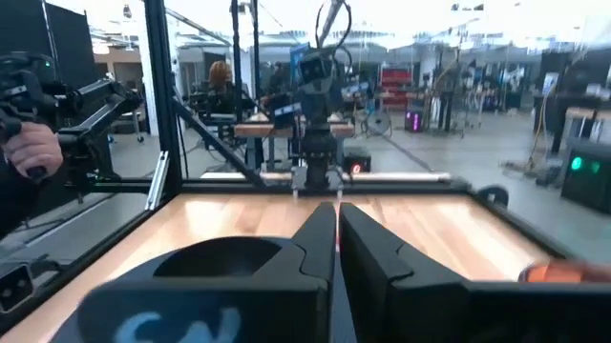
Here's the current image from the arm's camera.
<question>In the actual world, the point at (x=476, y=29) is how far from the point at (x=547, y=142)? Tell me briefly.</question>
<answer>Close to 1.74 m.</answer>
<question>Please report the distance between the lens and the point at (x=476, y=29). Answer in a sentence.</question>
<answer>The camera is 3.83 m from the point at (x=476, y=29).</answer>
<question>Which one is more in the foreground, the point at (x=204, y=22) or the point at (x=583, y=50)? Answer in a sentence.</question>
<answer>I'd say the point at (x=583, y=50).</answer>
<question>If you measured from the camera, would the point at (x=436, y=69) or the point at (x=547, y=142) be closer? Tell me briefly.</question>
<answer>Looks like the point at (x=547, y=142).</answer>
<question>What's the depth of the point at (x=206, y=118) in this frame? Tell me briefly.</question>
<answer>Looks like 1.77 m.</answer>
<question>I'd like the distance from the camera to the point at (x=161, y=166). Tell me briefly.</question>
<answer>Around 0.69 m.</answer>
